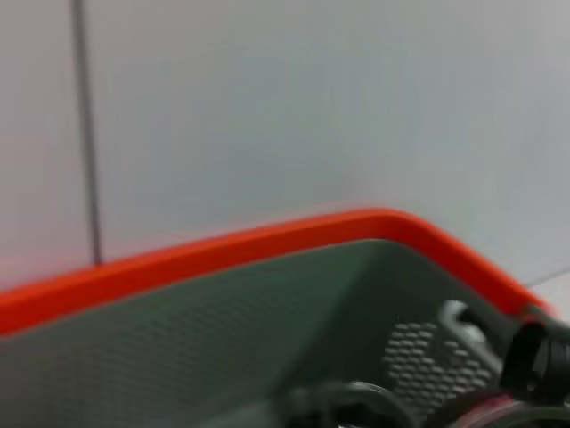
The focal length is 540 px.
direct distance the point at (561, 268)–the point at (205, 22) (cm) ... 62.5
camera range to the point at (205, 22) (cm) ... 29.0
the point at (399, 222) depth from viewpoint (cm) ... 42.2
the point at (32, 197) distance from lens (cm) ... 28.7
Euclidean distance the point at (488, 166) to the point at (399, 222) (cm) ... 14.0
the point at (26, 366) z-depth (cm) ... 32.4
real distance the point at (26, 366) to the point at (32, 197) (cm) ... 10.7
